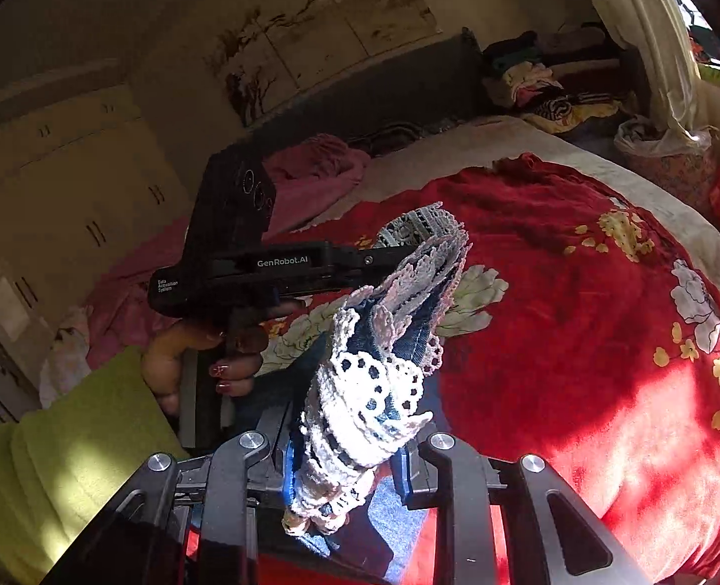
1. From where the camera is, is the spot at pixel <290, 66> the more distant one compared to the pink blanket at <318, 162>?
yes
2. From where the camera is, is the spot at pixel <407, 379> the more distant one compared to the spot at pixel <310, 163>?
no
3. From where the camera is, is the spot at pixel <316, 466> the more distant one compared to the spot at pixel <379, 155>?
no
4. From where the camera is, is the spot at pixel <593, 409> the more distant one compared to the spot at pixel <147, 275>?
no
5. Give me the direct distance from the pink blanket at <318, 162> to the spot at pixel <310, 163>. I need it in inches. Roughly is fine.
2
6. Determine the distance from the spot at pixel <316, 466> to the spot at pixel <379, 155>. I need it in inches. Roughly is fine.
73
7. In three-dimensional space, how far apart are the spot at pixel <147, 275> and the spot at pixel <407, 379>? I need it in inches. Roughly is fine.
36
